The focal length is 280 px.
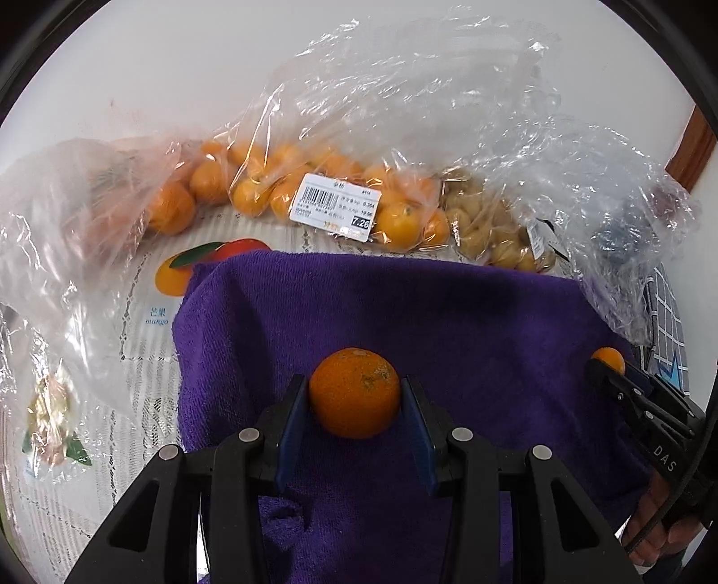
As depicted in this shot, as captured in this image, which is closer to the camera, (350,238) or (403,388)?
(403,388)

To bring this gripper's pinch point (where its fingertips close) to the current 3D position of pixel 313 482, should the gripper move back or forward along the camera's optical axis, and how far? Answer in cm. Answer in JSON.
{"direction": "back", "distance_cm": 1.9}

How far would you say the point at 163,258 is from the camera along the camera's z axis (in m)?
0.160

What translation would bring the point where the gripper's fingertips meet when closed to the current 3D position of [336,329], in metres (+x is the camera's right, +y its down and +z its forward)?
(-0.009, -0.025, 0.018)

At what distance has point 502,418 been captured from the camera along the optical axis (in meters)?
0.144

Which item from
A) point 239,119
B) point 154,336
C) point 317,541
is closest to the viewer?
point 317,541

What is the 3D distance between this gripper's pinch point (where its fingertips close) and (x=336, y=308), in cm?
4.1

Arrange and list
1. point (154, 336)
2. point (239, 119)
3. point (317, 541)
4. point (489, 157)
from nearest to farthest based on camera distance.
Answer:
point (317, 541) < point (154, 336) < point (239, 119) < point (489, 157)

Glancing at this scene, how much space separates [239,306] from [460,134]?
0.216 metres

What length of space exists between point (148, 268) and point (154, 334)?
54 millimetres

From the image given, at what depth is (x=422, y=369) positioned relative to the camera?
152 mm

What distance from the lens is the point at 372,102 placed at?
0.546ft

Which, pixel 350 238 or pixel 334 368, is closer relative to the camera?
pixel 334 368

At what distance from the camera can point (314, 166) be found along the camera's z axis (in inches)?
7.03

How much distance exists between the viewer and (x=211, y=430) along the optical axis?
9.0cm

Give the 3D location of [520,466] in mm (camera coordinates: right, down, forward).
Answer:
(49, 46, 62)

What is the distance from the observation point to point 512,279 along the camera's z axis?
16.3 cm

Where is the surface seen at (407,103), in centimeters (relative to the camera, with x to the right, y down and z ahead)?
(4.1, -16.5, 17.0)

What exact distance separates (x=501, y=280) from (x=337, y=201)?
12.3 centimetres

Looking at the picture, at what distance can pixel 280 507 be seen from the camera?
0.093 meters

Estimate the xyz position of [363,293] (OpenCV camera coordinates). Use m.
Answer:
(0.004, -0.010, 0.147)

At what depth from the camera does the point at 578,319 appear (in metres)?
0.182

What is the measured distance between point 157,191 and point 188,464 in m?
0.170

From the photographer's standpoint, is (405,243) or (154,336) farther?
(405,243)

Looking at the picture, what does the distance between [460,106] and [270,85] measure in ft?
0.505

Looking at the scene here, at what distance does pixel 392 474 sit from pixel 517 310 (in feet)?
0.466

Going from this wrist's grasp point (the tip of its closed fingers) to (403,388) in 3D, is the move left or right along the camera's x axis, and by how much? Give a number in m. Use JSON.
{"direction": "right", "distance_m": 0.020}
